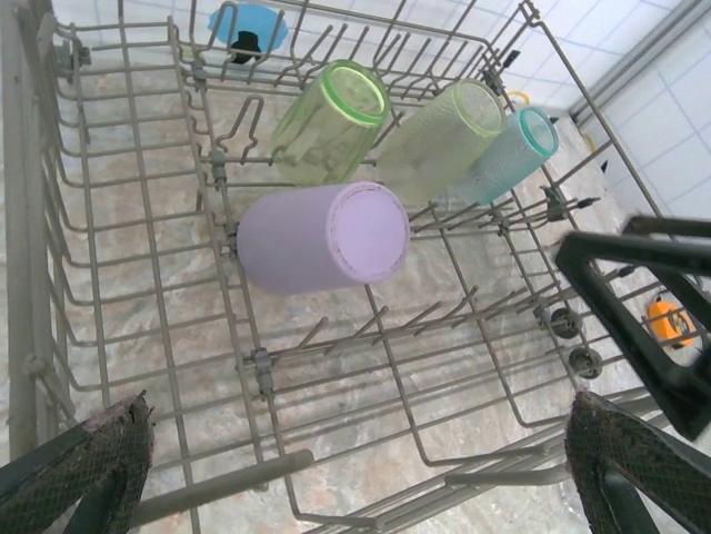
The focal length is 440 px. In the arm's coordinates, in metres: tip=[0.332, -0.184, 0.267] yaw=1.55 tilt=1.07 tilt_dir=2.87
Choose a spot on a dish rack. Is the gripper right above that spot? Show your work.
Dish rack: at (137, 158)
Spot straight below the gripper: (209, 492)
Error right in the image ≈ -0.104 m
Error up in the image ≈ 0.250 m
Image right, in the arm's axes = (cos(yaw), sin(yaw)) = (cos(1.55), sin(1.55)) = (0.021, 1.000)
Image up, in the arm's axes = (-sin(yaw), cos(yaw)) = (-1.000, 0.021)
Move = error right * image right + error up * image up = -0.104 * (0.021, 1.000) + 0.250 * (-1.000, 0.021) = (-0.252, -0.099) m
Goal = tip + move = (0.332, -0.184) + (-0.252, -0.099) = (0.080, -0.283) m
Distance to move = sqrt((-0.252)^2 + (-0.099)^2) = 0.271 m
Lined up (within 0.02 m)? 0.271 >= 0.02, so no
